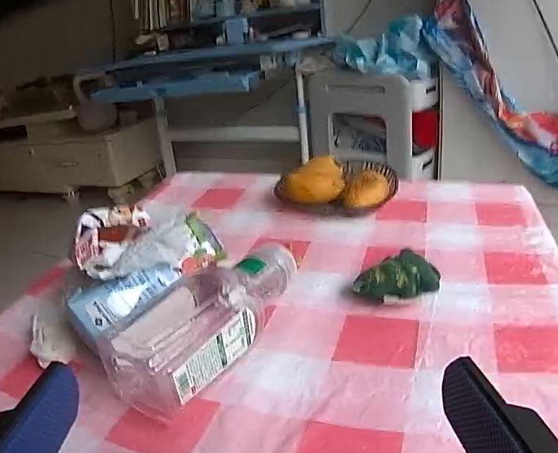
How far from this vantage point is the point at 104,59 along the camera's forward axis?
1897 millimetres

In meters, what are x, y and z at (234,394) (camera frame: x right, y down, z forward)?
(-0.026, 0.099, 0.250)

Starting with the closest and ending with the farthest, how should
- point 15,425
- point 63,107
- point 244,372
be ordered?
point 15,425
point 244,372
point 63,107

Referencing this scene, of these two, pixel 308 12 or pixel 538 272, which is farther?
pixel 308 12

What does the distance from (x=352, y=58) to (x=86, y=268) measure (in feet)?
3.880

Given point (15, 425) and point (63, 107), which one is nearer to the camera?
point (15, 425)

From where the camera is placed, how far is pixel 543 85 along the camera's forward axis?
110.4 cm

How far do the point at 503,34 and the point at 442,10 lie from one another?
19.1 centimetres

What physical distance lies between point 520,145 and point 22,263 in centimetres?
165.6

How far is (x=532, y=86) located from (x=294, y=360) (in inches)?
48.36

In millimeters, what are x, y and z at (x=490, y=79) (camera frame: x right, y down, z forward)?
(603, -421, 1122)

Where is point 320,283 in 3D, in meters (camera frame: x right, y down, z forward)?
(0.033, 0.045, 0.354)

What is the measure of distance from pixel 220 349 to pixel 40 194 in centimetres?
210.1

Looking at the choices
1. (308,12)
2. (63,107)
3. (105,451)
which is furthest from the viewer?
(63,107)

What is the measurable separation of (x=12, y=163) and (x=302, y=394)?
2.153 meters

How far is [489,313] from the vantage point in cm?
29.3

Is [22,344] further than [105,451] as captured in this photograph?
Yes

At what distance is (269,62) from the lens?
47.03 inches

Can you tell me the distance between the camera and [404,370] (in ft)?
0.832

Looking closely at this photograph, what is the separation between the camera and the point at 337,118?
1.401m

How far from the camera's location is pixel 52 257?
139.5 cm

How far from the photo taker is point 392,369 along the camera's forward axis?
0.257 meters

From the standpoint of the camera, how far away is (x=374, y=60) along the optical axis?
124.0 cm
